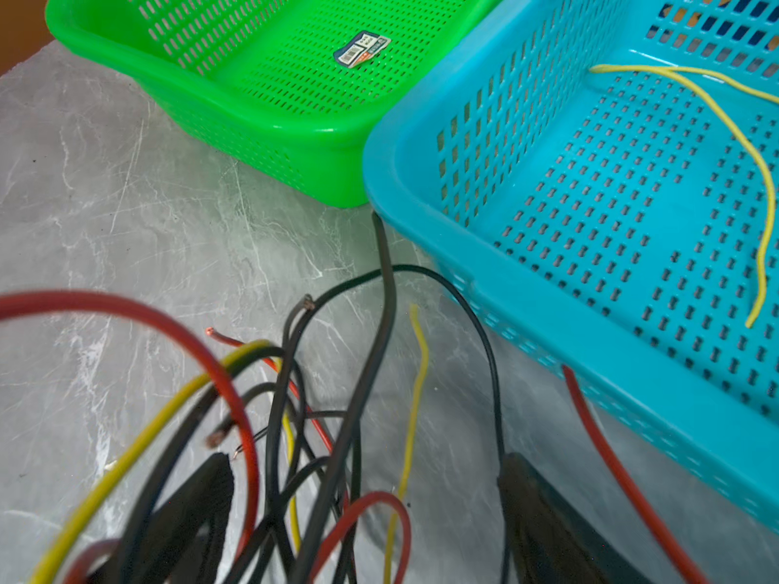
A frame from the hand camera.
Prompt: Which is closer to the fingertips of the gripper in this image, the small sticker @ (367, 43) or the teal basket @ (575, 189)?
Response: the teal basket

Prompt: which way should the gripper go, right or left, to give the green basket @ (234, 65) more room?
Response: right

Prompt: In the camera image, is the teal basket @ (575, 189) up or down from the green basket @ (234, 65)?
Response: down

